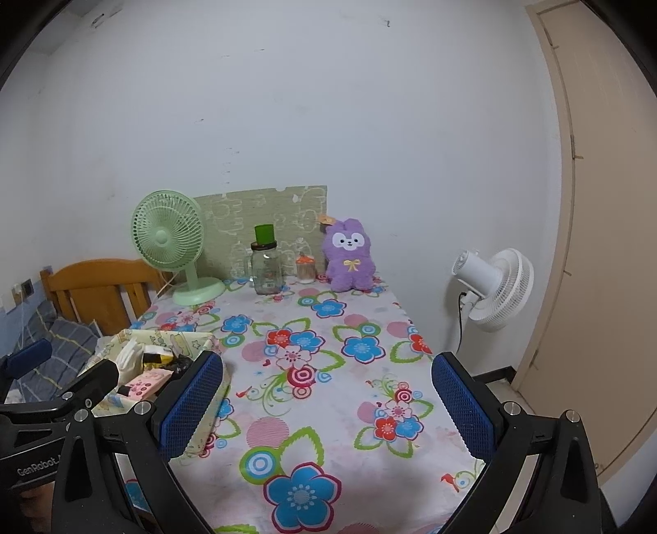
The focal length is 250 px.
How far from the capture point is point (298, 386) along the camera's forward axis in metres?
0.367

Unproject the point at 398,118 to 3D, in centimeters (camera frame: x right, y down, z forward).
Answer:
(22.4, -50.9, 64.7)

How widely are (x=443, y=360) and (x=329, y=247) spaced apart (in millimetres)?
625

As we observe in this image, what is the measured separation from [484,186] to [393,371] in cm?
75.8

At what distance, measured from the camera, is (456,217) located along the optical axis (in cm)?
77.9

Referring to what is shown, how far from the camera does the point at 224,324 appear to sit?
1.777 ft

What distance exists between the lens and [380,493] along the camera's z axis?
7.77 inches

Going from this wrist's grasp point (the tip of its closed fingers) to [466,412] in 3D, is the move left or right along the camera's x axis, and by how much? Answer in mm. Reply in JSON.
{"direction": "right", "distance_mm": 49}

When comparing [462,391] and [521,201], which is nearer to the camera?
[462,391]

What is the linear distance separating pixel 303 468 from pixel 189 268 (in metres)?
0.617

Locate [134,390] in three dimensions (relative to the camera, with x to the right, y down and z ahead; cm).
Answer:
(-22.5, 12.7, 21.2)

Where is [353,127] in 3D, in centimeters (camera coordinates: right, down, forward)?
(8.1, -46.2, 65.6)

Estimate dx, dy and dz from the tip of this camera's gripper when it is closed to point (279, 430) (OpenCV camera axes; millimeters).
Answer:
(-64, 160, 161)

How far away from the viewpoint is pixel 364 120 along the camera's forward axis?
64.9 centimetres

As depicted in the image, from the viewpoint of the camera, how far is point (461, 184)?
0.735 m

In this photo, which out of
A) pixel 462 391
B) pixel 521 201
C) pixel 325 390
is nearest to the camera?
pixel 462 391

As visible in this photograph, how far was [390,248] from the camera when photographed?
0.807m

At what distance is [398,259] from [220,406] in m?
0.692

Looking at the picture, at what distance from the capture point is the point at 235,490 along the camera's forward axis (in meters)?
0.200

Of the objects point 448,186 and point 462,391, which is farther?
point 448,186

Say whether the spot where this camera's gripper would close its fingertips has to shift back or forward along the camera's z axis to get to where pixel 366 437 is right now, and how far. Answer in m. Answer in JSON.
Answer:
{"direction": "forward", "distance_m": 0.145}

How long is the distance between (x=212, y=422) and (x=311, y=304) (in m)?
0.387

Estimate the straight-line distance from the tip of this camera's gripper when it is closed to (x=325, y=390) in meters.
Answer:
0.264

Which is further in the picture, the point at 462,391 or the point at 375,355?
the point at 375,355

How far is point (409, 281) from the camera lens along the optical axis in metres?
0.855

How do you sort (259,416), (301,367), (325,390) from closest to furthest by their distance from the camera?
1. (259,416)
2. (325,390)
3. (301,367)

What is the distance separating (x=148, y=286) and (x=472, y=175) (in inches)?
48.99
